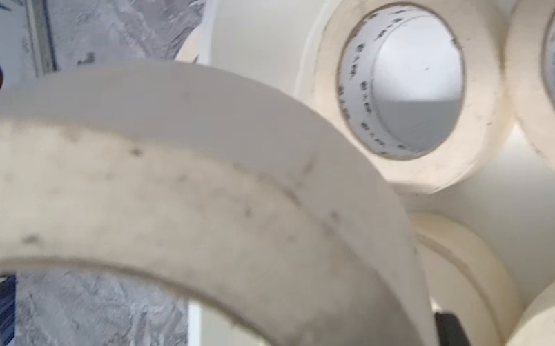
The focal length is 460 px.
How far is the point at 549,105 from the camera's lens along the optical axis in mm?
188

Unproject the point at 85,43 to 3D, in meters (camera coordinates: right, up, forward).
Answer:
(-0.186, 0.126, 0.510)

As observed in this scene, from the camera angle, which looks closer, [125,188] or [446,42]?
[125,188]

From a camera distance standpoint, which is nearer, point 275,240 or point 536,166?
point 275,240

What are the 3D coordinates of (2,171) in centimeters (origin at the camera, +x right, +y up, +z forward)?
(-3.2, 0.1, 6.6)

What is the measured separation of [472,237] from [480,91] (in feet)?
0.268

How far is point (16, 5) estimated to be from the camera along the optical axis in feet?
2.245

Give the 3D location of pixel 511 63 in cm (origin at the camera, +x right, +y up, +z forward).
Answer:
(11.0, 4.7, 19.7)

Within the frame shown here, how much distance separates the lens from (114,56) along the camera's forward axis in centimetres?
47.9

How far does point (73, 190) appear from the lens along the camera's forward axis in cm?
6.5

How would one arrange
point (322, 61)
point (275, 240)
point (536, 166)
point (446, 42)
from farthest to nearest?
1. point (322, 61)
2. point (446, 42)
3. point (536, 166)
4. point (275, 240)

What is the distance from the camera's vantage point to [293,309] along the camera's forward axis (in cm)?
6.6

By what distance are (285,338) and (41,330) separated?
1.887 feet

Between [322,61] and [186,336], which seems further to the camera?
[186,336]

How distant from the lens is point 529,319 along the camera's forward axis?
0.174m

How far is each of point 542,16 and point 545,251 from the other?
11.6cm

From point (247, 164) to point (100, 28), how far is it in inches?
18.97

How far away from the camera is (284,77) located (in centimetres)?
31.2

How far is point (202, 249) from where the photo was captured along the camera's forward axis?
0.065 meters

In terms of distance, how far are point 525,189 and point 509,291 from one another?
0.163 ft

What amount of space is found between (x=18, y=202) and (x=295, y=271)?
1.36 inches

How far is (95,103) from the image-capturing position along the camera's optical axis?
0.223 ft

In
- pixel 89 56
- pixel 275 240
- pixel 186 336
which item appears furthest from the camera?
pixel 89 56
